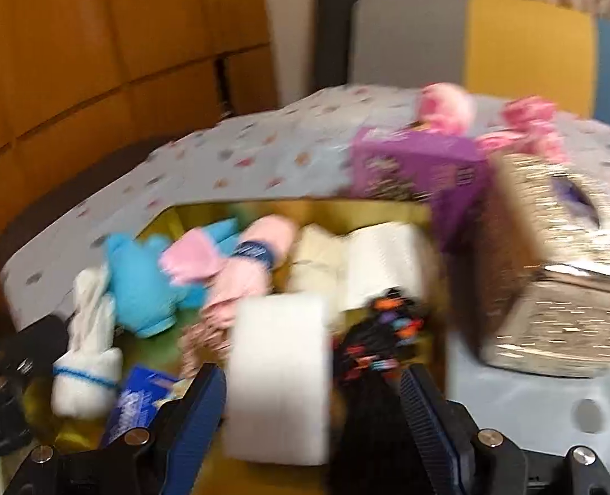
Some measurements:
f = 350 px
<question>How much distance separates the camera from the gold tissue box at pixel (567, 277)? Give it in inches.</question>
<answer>5.9</answer>
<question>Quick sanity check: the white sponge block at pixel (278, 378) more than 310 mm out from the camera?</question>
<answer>No.</answer>
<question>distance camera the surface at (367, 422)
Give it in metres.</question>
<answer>0.155</answer>
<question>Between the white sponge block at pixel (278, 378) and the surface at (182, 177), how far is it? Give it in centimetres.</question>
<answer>47.2</answer>
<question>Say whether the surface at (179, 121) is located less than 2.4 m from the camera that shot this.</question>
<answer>Yes.</answer>
